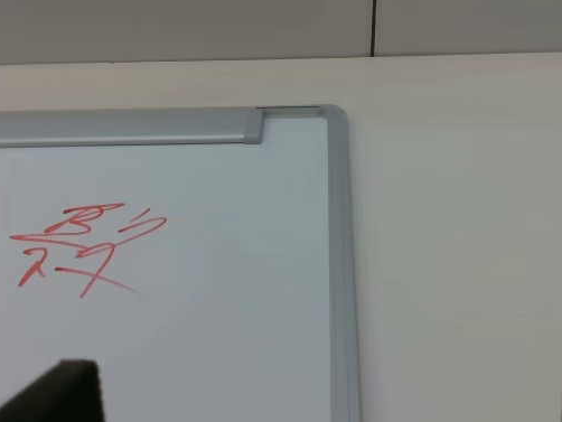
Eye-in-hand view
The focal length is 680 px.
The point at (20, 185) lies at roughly 55.9 cm from the camera.
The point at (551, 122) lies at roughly 58.9 cm from the camera.
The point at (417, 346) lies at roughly 44.2 cm from the camera.
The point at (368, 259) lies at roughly 49.4 cm from the camera.
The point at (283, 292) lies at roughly 47.5 cm from the camera.
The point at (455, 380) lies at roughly 42.4 cm from the camera.
